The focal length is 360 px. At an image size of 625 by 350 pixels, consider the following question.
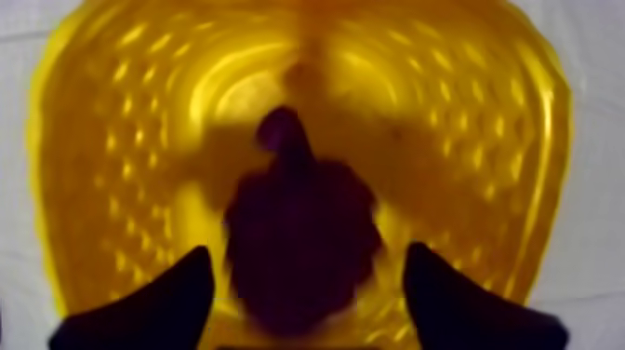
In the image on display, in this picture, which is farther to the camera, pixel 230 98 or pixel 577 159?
pixel 577 159

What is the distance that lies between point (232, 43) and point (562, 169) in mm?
238

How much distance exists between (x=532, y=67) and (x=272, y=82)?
16.6 centimetres

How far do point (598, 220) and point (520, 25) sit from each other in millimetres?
176

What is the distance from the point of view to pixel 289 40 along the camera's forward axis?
18.6 cm

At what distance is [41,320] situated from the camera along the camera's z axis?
0.23 m

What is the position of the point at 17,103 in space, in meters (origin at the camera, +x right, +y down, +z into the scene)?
(-0.214, -0.051, 0.183)

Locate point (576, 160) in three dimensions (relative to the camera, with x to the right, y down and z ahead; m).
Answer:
(0.190, -0.012, 0.222)

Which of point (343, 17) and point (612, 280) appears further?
point (612, 280)

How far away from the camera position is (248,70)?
0.19 meters

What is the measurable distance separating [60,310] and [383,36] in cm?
31.8

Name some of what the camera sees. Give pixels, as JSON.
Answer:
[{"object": "yellow basket", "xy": [483, 140]}]

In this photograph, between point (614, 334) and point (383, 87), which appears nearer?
point (383, 87)

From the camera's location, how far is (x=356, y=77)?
195 mm

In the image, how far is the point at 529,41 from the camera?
197mm

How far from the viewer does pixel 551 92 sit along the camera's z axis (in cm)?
20.7

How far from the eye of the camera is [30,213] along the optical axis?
0.21m

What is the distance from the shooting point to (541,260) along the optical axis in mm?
244
